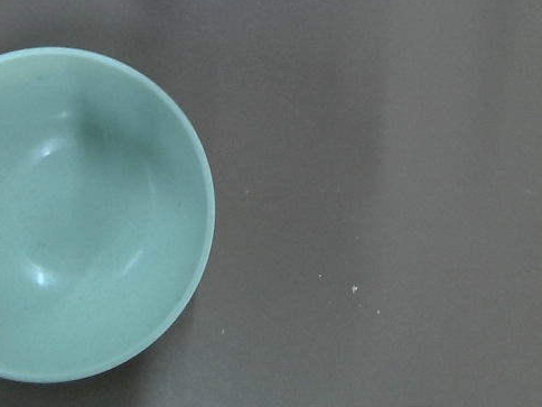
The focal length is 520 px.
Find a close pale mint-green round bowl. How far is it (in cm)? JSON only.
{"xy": [47, 210], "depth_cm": 26.3}
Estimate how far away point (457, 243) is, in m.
0.282
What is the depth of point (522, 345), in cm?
28.1
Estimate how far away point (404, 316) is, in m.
0.277
